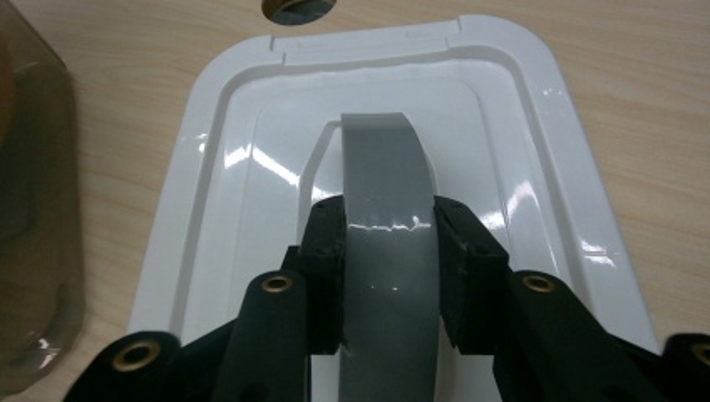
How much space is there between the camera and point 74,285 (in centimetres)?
16.0

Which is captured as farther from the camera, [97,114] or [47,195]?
[97,114]

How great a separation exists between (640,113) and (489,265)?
15.5cm

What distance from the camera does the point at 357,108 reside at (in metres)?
0.189

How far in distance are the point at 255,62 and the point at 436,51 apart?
0.336ft

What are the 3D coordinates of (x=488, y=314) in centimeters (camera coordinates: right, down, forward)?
(2.7, 2.3, 7.3)

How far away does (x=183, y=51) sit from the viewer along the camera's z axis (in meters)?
0.223

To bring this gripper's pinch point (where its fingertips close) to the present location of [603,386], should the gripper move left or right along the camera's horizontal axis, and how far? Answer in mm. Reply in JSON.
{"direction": "right", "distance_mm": 23}

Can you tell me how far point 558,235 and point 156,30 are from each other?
261mm

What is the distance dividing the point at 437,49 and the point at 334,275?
165mm

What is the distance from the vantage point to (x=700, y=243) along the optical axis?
141 mm

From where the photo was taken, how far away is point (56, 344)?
0.490ft

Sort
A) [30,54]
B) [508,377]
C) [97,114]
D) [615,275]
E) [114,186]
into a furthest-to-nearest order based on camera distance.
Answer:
1. [30,54]
2. [97,114]
3. [114,186]
4. [615,275]
5. [508,377]

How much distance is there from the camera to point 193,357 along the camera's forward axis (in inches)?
2.36

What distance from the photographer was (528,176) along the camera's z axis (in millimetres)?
160

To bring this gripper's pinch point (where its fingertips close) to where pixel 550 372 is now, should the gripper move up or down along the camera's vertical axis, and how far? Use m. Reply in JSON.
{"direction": "down", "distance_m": 0.017}

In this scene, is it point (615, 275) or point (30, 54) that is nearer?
point (615, 275)

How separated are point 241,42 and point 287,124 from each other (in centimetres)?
7.2

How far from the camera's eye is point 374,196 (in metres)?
0.091

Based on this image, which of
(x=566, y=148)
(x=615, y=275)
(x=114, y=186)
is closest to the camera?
(x=615, y=275)

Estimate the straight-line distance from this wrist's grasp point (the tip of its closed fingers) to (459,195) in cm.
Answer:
5.8

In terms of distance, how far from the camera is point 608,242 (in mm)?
143

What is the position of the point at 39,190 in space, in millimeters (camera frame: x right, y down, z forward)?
(-161, -5, 184)

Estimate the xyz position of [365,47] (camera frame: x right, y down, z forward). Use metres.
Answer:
(0.006, -0.086, 0.205)

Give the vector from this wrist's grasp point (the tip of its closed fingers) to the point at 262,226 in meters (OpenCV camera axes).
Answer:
(-0.050, 0.005, 0.052)

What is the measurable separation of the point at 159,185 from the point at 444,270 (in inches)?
6.13

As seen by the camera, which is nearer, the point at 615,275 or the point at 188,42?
the point at 615,275
